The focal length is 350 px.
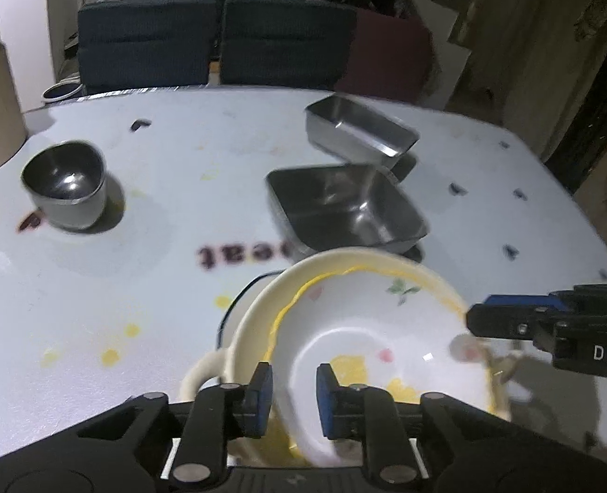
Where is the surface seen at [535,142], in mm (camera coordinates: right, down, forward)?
(1787, -865, 2208)

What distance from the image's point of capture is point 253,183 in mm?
360

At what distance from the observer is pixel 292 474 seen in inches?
2.18

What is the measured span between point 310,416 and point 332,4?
3.227 feet

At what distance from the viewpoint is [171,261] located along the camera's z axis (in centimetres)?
27.7

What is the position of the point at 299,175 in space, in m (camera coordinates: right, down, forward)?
(-0.003, -0.066, 0.319)

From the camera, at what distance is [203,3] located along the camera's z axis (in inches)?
25.29

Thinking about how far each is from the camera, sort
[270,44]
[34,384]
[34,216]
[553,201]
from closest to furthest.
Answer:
[34,384], [34,216], [553,201], [270,44]

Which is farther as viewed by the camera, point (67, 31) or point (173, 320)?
point (67, 31)

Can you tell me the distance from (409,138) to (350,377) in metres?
0.334

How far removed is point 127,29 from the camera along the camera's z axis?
2.166ft

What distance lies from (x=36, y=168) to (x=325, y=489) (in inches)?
14.49

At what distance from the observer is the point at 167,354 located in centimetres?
22.5

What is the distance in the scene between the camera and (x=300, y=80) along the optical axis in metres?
0.939

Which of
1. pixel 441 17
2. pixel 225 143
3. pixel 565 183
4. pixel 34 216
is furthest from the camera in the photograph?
pixel 565 183

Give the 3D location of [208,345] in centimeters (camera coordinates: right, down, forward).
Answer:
(-6.8, 7.0, 23.7)

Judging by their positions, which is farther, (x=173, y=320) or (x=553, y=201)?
(x=553, y=201)

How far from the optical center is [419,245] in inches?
13.74

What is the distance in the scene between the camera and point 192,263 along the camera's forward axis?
28.0cm

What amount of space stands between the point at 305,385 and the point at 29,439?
0.198 meters

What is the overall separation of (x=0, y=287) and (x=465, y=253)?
18.39 inches

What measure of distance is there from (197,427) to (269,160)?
0.350m

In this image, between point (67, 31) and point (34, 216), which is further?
point (67, 31)
